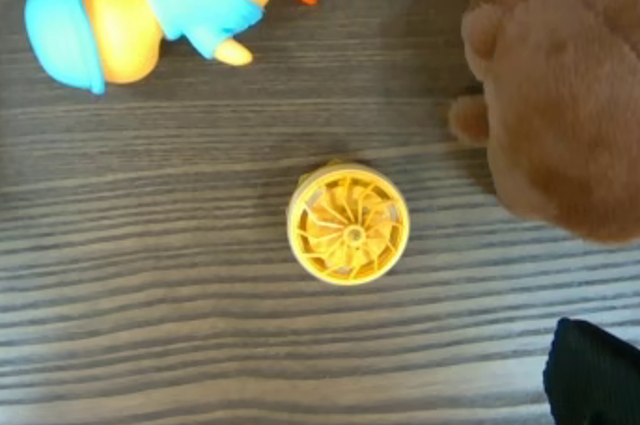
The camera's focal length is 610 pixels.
If a robot mixed up left and right and fetched what it thought was the right one of the yellow disc and the blue-and-orange duck toy in this image, which would it bring, the blue-and-orange duck toy or the yellow disc?
the blue-and-orange duck toy

Is the brown plush inside a full-height crop that spans from the image's left edge to the gripper?
no

If the brown plush is the target, which direction of camera turn would worsen the aim, right or left?
left

In this frame rotated by 180 degrees, is the yellow disc to the right or left of the blue-and-orange duck toy?
left

Viewed upside down, would the yellow disc look higher in the photo than the brown plush?
yes

